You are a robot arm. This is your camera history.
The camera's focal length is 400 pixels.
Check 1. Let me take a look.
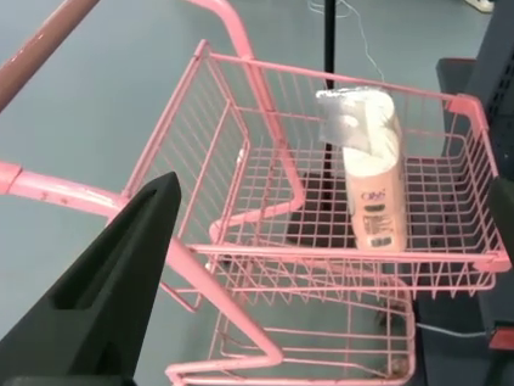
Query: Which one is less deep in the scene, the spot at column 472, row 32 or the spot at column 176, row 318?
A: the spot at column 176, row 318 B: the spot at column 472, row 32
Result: A
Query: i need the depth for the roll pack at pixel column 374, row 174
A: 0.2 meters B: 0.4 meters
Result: B
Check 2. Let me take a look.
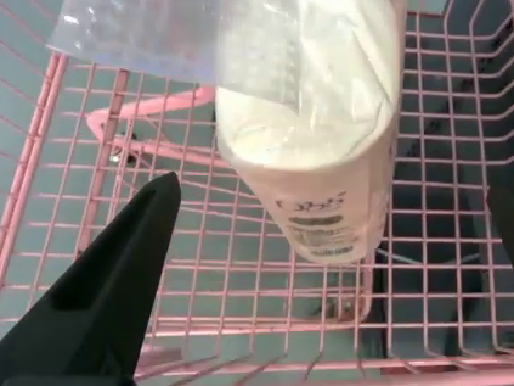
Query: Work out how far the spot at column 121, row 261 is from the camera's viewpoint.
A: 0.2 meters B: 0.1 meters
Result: B
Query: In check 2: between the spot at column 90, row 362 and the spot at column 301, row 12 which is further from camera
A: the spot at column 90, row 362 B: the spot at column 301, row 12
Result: B
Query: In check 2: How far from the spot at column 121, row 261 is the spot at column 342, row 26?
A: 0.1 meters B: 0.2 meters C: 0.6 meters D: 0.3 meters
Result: A
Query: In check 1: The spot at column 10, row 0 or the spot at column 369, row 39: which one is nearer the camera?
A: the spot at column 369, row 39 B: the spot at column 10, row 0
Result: A
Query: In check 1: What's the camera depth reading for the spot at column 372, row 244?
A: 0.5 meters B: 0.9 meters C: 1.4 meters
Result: A
